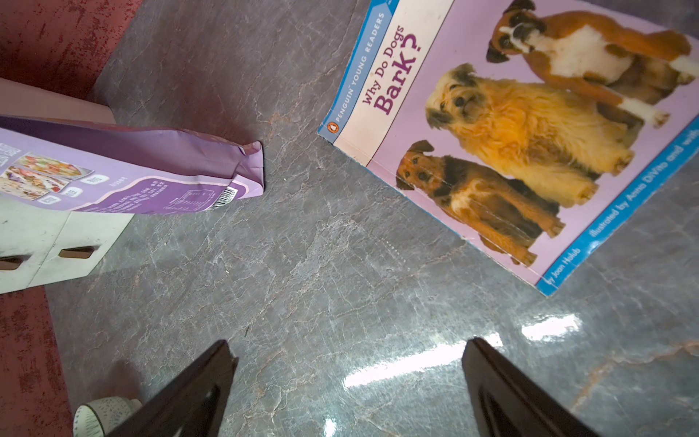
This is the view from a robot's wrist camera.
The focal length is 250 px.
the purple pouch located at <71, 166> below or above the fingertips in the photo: Above.
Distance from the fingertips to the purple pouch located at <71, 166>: 20.8 centimeters.
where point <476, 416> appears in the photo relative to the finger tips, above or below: Below.
